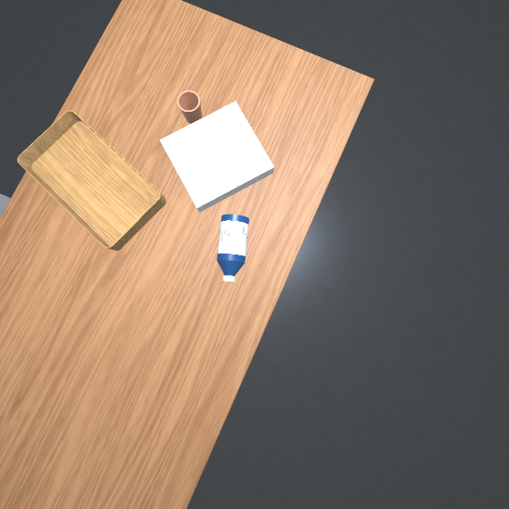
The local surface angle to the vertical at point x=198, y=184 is 90 deg.
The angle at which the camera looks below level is 83 deg.
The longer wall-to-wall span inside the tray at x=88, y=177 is 318 millimeters.
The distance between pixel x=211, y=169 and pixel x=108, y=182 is 266 millimeters.
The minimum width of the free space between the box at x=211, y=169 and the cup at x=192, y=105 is 11 millimeters.
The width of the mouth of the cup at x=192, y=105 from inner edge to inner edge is 47 millimeters.
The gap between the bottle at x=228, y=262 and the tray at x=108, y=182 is 149 millimeters.
